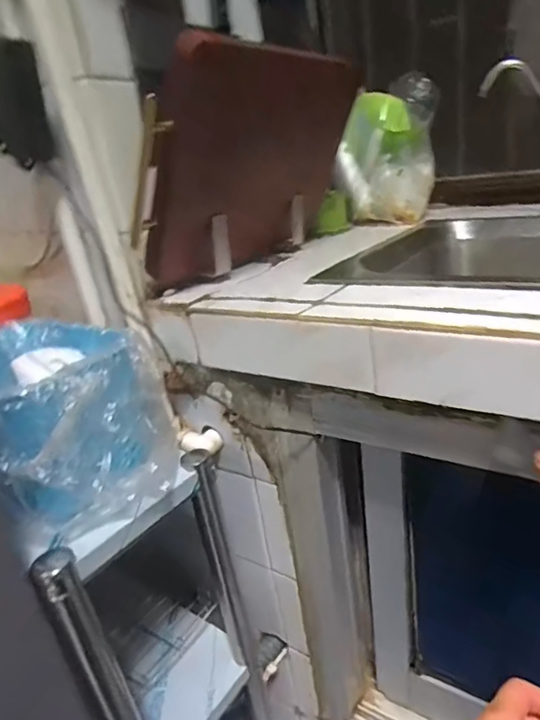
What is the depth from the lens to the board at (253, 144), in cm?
58.6
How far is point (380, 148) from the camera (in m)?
0.79
